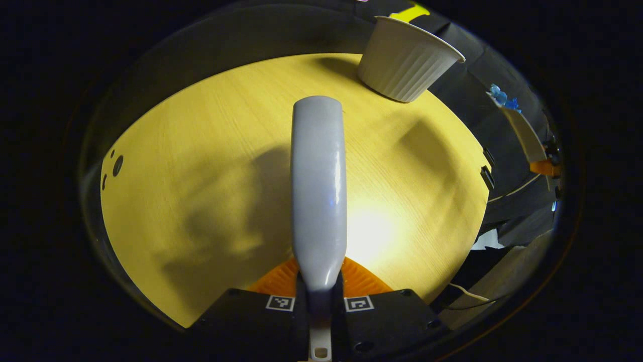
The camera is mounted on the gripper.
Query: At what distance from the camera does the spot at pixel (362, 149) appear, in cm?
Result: About 19.9 cm
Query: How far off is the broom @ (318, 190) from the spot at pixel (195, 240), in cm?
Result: About 16.5 cm
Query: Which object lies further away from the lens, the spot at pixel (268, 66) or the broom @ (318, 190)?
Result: The spot at pixel (268, 66)
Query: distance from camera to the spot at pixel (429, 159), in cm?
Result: About 21.0 cm
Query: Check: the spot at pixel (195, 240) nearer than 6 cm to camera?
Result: Nope
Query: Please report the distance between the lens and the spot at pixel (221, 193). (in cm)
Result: About 15.6 cm
